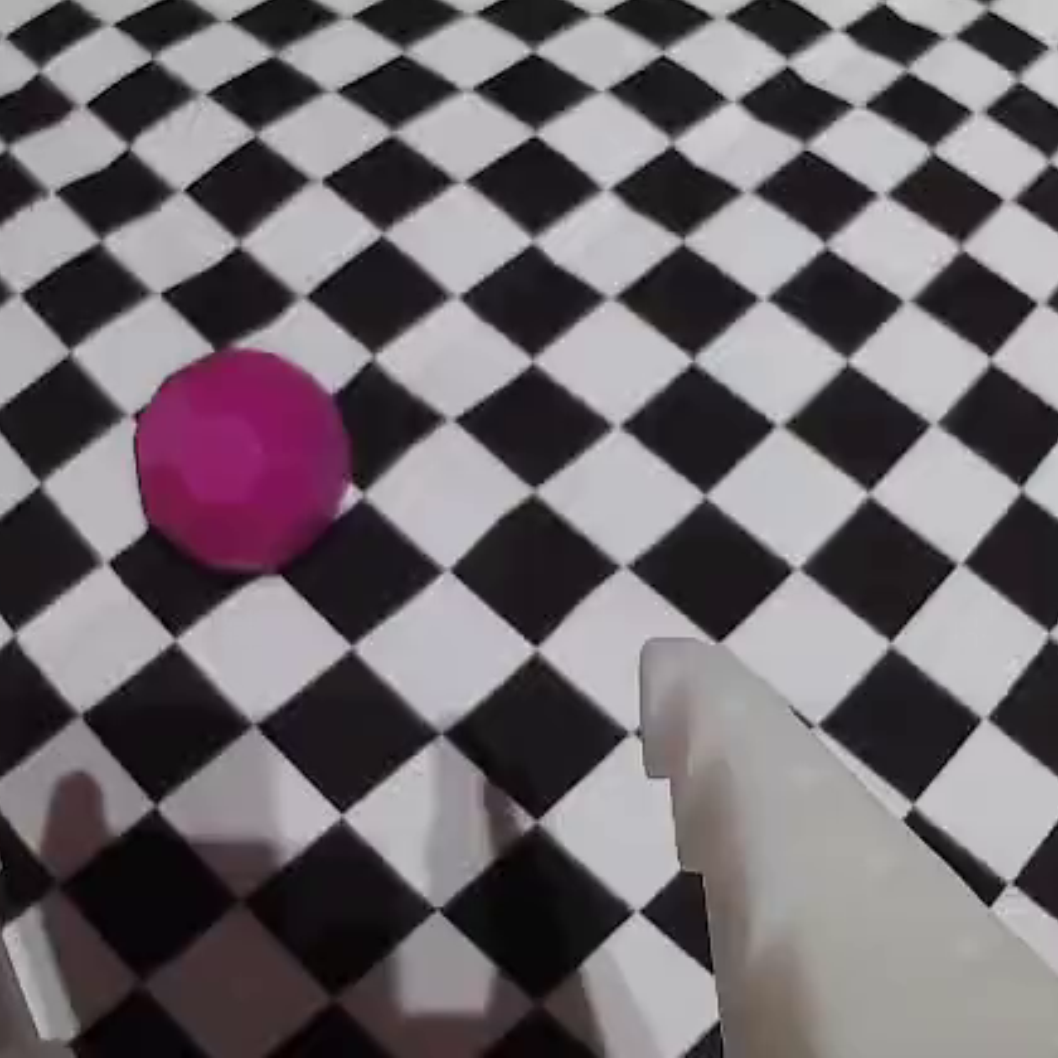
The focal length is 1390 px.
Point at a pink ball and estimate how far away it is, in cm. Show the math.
Position in the image: (240, 447)
Edges: (181, 549), (300, 370)
Span in pixels = √((300 - 181)² + (549 - 370)²) = 215 px
Physical span ≈ 3.3 cm
Distance from the camera = focal length × physical span / span in pixels = 1390 × 3.3 / 215 = 21.3 cm
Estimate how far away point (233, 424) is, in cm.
19.9
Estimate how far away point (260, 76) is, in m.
0.290
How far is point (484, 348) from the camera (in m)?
0.246
